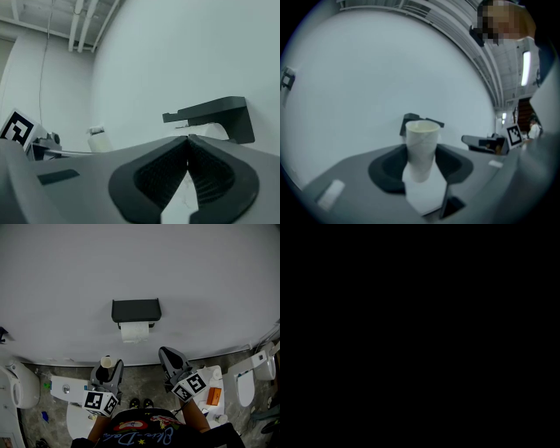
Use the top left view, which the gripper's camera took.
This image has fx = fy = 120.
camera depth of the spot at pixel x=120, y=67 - 86.7 cm
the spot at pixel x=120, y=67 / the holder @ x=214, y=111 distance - 80.4 cm
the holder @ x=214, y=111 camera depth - 17.4 cm
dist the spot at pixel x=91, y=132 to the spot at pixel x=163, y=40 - 100.3 cm
